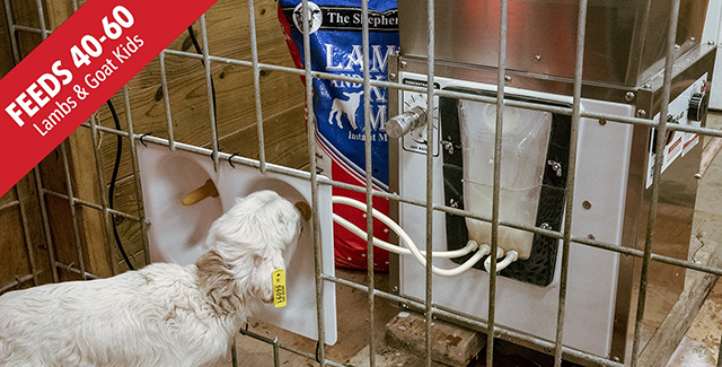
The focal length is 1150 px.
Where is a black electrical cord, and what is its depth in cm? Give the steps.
Pixel: (120, 150)
Endpoints: (115, 243), (192, 26)
Size in pixels = sqrt((192 - 115)**2 + (243 - 26)**2) = 230 px
True size ~ 46.5 cm
Depth = focal length * true size / size in pixels = 1150 * 46.5 / 230 = 232.5 cm
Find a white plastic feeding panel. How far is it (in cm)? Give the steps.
Pixel: (196, 223)
Endpoints: (138, 155), (334, 295)
Size in pixels = sqrt((334 - 138)**2 + (295 - 155)**2) = 241 px
True size ~ 45.5 cm
Depth = focal length * true size / size in pixels = 1150 * 45.5 / 241 = 217.1 cm
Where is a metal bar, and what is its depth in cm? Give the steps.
Pixel: (137, 173)
Endpoints: (125, 85), (148, 263)
Size in pixels = sqrt((148 - 125)**2 + (263 - 85)**2) = 179 px
True size ~ 34.3 cm
Depth = focal length * true size / size in pixels = 1150 * 34.3 / 179 = 220.4 cm
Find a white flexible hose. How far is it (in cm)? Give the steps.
Pixel: (407, 238)
Endpoints: (332, 201), (470, 267)
Size in pixels = sqrt((470 - 332)**2 + (267 - 201)**2) = 153 px
True size ~ 28.2 cm
Depth = focal length * true size / size in pixels = 1150 * 28.2 / 153 = 212.0 cm
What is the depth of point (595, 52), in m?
1.926
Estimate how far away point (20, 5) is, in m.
2.242
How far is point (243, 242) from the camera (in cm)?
195.2
